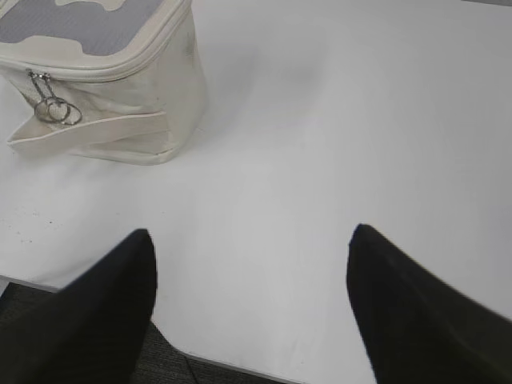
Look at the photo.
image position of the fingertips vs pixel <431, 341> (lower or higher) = higher
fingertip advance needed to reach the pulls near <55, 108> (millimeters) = 253
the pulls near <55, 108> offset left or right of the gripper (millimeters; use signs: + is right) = -173
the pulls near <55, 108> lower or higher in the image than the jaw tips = higher
